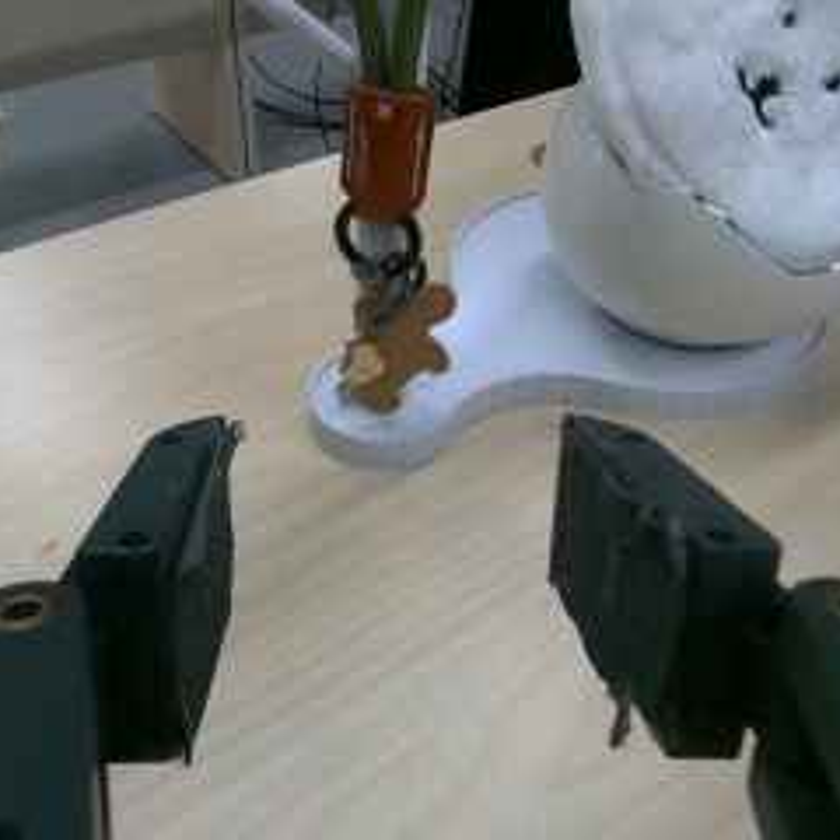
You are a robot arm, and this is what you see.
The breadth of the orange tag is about 0.024 m.
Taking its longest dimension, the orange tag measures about 0.037 m.
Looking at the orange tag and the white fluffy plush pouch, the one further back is the white fluffy plush pouch.
